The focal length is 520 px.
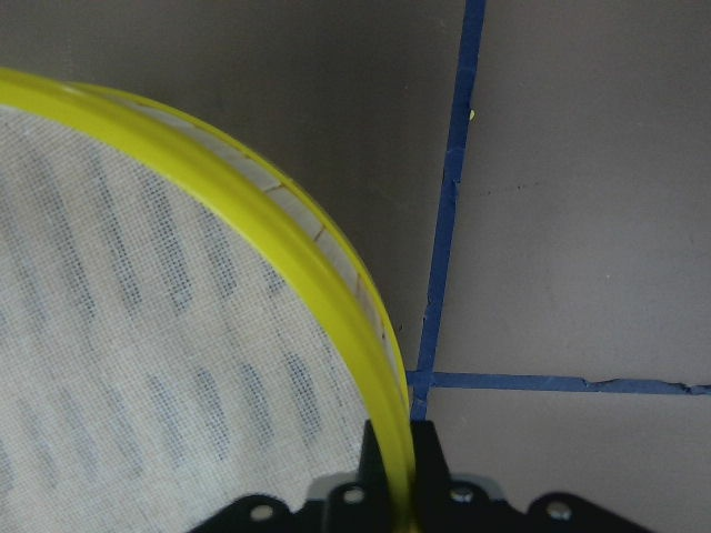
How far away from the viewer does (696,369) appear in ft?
1.068

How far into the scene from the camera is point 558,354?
0.312 meters

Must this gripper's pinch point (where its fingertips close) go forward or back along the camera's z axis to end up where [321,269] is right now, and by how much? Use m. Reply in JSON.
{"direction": "back", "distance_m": 0.056}

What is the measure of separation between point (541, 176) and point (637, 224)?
0.216 feet

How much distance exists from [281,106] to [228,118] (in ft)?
0.088

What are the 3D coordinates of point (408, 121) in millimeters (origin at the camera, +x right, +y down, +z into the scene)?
(26, -75, 264)

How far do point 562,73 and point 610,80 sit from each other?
0.027m

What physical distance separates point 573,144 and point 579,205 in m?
0.034

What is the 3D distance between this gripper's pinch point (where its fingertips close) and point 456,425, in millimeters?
171

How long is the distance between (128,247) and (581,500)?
128 millimetres

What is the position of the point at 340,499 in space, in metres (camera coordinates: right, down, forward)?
(-0.004, 0.051, 0.113)

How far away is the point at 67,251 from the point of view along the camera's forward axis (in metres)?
0.143

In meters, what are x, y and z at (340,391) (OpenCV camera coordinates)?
(-0.005, 0.034, 0.144)

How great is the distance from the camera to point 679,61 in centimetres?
26.8

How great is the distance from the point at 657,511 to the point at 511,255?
0.223 m

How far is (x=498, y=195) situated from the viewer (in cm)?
28.0

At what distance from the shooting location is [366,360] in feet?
0.362

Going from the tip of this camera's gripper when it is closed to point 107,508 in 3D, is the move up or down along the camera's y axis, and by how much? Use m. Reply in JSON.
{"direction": "down", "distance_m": 0.019}

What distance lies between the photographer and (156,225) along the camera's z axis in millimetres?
139

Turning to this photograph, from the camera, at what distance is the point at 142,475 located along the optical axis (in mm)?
163

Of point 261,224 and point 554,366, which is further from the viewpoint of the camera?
point 554,366

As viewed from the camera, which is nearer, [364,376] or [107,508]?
[364,376]

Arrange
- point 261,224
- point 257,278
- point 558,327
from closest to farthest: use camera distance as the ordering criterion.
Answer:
point 261,224 → point 257,278 → point 558,327

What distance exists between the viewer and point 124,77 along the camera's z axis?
0.803 ft

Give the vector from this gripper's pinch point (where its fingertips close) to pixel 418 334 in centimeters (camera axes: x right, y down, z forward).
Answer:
(2.3, -1.9, 13.9)

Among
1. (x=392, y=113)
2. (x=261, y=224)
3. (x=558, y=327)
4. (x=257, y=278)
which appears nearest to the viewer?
(x=261, y=224)

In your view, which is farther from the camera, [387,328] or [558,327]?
[558,327]
